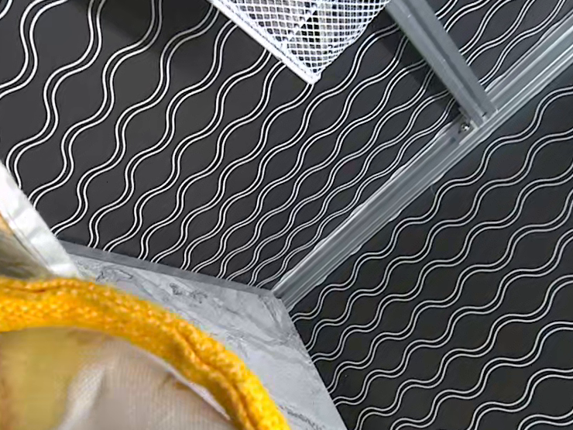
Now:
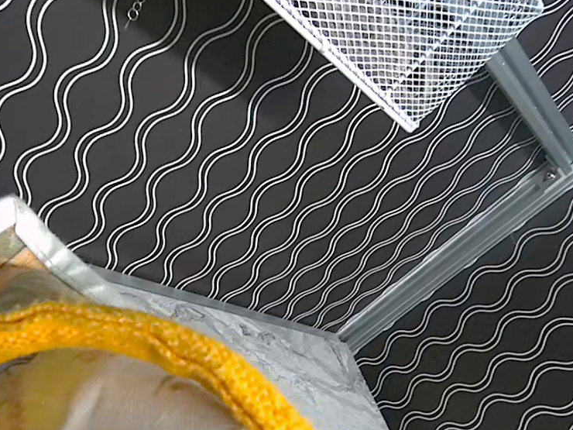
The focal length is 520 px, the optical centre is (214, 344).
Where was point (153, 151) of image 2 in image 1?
[65, 108]
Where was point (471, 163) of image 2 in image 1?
[389, 116]
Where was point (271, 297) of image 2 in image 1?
[202, 257]
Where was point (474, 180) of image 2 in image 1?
[393, 134]
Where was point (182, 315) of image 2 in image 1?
[109, 277]
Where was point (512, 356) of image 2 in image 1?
[433, 304]
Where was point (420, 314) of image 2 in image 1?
[350, 268]
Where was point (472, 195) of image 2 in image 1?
[392, 149]
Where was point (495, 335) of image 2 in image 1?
[417, 284]
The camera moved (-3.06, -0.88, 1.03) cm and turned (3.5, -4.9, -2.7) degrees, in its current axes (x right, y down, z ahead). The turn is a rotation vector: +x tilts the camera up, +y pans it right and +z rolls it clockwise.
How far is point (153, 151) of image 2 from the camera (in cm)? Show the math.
Same point in image 1: (65, 108)
Lens distortion: small, but non-square pixels can throw off triangulation
Depth by eye ≈ 50.0 cm
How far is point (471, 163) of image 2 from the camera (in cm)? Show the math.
Same point in image 1: (389, 116)
Lens distortion: small, but non-square pixels can throw off triangulation
Depth by eye ≈ 67.6 cm
